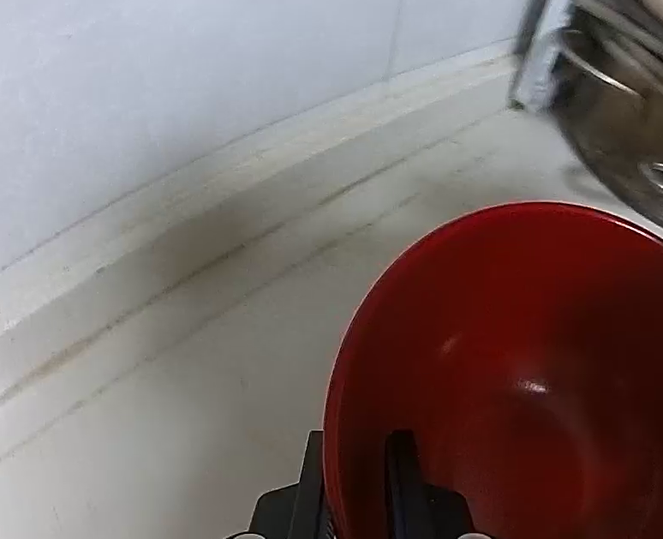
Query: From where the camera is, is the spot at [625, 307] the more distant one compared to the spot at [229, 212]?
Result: no
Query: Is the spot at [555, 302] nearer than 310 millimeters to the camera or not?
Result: yes
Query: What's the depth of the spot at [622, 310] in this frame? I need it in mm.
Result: 133 millimeters
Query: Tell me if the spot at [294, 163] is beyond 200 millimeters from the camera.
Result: yes
